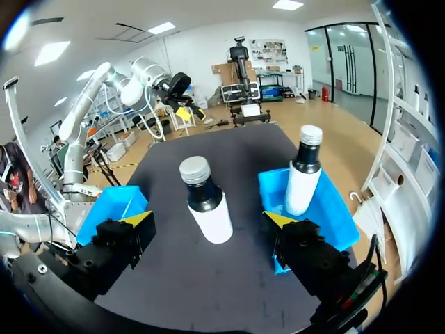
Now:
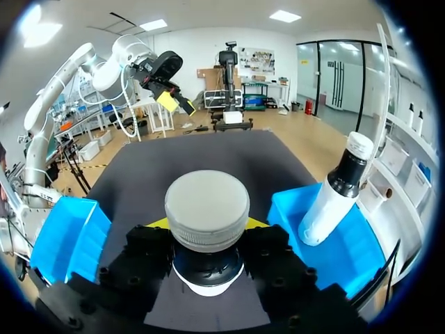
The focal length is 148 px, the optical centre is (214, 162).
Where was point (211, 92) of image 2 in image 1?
[227, 87]
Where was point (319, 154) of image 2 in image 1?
[336, 141]
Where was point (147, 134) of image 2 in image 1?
[171, 132]
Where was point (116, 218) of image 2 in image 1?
[151, 199]
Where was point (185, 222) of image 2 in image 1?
[189, 176]
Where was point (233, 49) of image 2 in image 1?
[243, 43]
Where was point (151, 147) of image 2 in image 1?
[176, 146]
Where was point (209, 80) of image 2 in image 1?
[224, 75]
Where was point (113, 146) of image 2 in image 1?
[139, 146]
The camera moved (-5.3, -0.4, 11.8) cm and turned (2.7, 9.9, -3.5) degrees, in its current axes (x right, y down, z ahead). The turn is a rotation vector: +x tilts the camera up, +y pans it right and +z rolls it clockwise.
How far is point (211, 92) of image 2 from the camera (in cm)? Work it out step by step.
Same point in image 1: (227, 87)
Lens distortion: too large to triangulate
Depth: about 314.8 cm
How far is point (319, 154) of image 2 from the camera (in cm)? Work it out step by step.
Same point in image 1: (336, 141)
Lens distortion: too large to triangulate
Depth: about 181.3 cm
